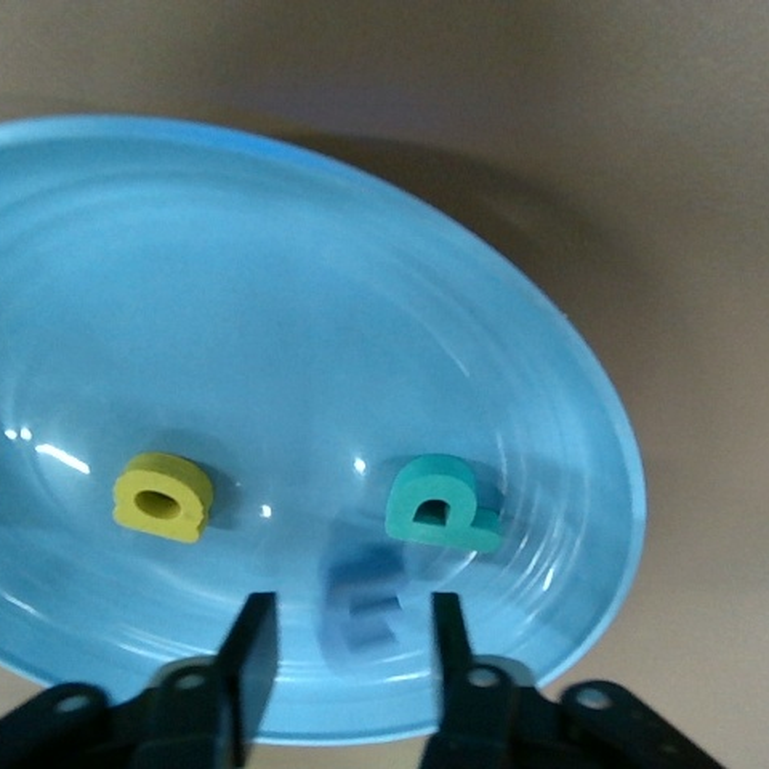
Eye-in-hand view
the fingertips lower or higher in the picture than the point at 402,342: lower
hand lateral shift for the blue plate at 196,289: left: 1.2in
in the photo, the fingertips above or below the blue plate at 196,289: below
